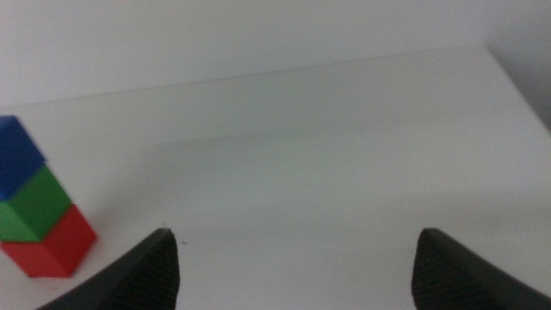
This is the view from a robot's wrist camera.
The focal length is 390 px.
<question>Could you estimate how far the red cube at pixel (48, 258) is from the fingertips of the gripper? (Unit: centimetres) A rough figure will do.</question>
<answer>around 32 centimetres</answer>
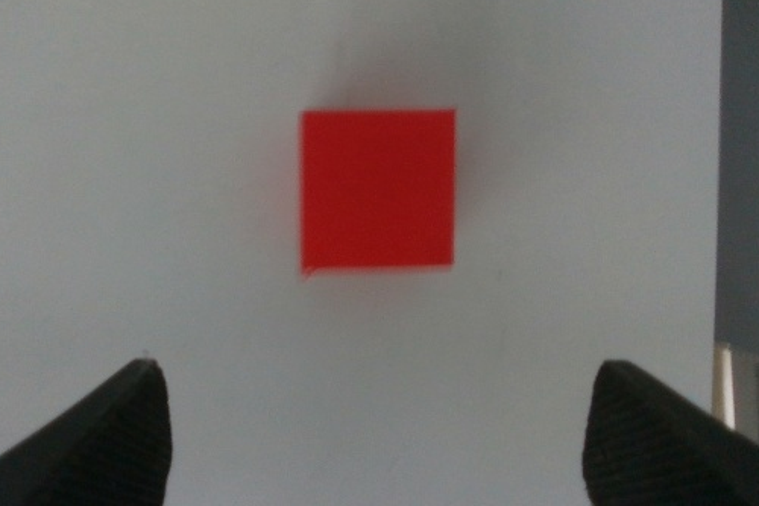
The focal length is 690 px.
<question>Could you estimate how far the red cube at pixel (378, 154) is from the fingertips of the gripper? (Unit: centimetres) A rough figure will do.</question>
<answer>around 11 centimetres</answer>
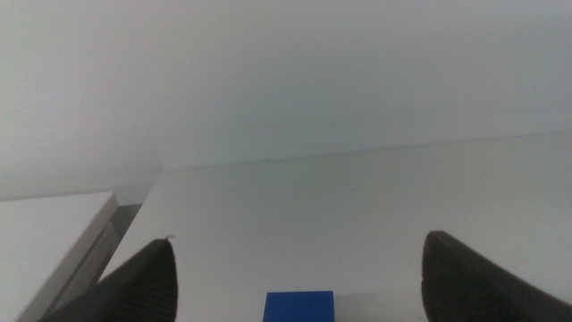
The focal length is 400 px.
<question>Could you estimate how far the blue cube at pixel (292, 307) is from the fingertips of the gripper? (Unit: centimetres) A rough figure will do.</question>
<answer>around 19 centimetres</answer>
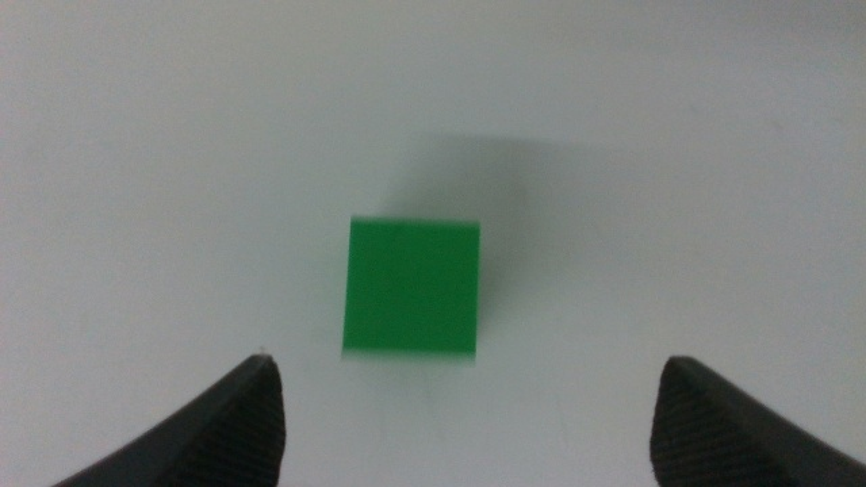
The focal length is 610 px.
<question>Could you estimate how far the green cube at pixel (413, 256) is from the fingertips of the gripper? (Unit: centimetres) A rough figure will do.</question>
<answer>around 12 centimetres</answer>
